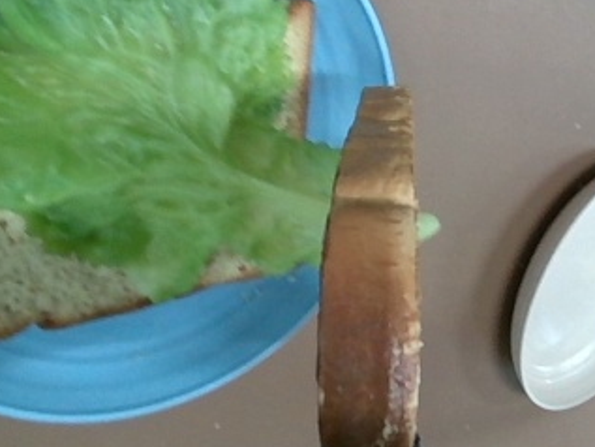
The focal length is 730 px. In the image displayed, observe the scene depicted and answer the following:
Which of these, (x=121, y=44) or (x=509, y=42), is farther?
(x=509, y=42)

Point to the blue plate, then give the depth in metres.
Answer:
(91, 372), 0.301 metres

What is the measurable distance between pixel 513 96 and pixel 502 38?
1.49 inches

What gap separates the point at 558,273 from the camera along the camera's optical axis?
485mm

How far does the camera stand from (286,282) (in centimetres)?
33.7

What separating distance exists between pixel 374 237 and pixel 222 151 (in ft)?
0.421

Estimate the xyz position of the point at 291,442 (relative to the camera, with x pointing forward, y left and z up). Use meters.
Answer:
(0.407, 0.002, -0.120)

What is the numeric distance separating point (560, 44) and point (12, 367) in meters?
0.319

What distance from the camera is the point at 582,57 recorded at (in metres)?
0.416

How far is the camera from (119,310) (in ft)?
0.933

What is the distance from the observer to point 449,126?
0.376m

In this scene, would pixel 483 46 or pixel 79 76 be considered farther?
pixel 483 46

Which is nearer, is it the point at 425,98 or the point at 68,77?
the point at 68,77

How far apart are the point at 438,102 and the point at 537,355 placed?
0.239 metres

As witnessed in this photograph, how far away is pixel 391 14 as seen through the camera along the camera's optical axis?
12.86 inches

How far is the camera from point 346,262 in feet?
0.422

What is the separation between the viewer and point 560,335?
0.523m

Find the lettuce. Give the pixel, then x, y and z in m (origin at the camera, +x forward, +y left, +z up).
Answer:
[109, 100], at (0.231, 0.056, 0.037)

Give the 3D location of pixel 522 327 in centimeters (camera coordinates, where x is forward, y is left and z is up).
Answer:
(45.5, -14.5, -6.7)
